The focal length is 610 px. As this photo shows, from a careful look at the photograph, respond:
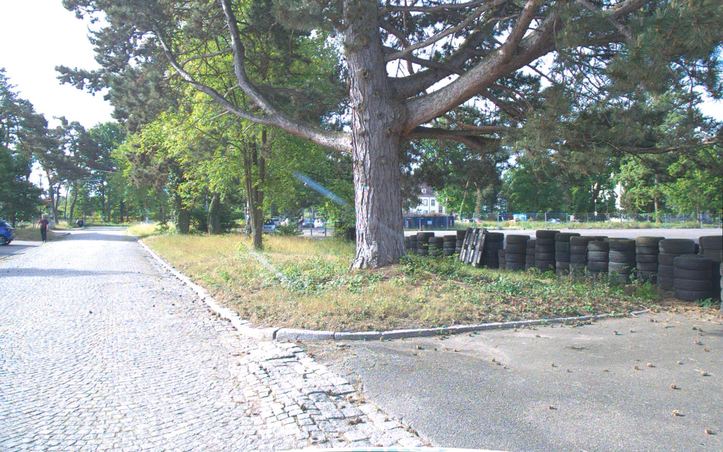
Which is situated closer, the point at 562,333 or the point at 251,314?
the point at 562,333

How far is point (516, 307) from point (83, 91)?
3463 centimetres

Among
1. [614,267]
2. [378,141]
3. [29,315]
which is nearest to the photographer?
[29,315]

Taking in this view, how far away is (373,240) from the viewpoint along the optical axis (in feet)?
38.1

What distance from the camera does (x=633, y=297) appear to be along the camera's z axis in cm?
1023

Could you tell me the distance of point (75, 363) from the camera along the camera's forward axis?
256 inches

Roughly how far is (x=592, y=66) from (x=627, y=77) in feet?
6.48

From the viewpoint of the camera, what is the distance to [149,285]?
14503mm

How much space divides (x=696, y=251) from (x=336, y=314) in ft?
28.7

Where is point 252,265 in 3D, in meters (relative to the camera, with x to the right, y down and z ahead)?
(-3.07, 1.10, 16.20)

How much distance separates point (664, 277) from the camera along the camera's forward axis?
12512 mm

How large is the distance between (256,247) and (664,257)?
46.8 ft

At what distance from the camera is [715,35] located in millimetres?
5031

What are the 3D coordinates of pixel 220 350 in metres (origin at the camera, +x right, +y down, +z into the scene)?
(-1.74, 1.44, 7.19)

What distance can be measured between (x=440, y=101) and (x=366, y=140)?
1560 mm

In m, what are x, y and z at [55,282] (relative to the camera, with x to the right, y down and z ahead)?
(-7.64, 1.41, 14.87)

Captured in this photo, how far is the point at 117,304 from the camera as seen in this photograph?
1118cm

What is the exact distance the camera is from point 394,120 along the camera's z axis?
1159cm

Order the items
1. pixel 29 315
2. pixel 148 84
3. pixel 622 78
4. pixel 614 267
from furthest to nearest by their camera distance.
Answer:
pixel 148 84 → pixel 614 267 → pixel 29 315 → pixel 622 78

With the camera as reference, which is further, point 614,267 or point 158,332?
point 614,267

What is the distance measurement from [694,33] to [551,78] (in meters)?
3.29

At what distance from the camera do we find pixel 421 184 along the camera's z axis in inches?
732

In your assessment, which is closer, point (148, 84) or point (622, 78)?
point (622, 78)
